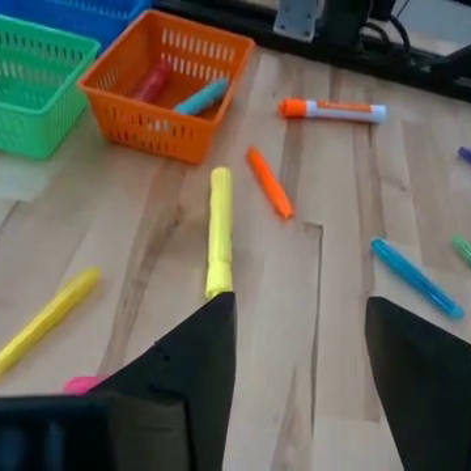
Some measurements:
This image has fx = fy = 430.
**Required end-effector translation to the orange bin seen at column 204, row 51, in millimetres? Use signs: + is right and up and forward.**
(-75, 88, 369)

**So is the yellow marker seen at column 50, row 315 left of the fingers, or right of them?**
left

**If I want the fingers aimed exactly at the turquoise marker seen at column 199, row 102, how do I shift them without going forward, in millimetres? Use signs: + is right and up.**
(-76, 40)

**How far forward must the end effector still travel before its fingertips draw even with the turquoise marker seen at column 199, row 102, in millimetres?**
325

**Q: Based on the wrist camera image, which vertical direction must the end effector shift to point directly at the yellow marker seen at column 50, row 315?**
down

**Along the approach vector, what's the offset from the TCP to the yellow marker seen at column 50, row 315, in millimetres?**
124

